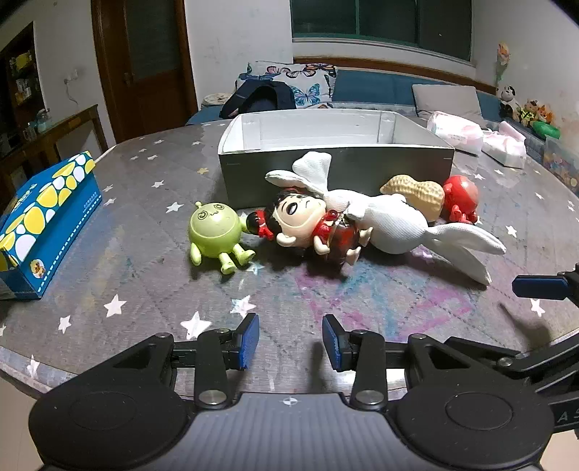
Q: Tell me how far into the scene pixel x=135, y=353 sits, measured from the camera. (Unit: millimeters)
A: approx. 78 mm
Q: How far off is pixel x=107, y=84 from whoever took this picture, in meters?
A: approx. 1.544 m
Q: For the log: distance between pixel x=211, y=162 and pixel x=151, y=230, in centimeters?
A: approx. 18.6 cm
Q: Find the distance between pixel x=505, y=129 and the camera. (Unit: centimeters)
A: approx. 42.3 cm
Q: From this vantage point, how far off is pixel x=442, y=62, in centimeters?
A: approx. 189.5 cm
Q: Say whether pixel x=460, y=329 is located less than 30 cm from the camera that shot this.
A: yes
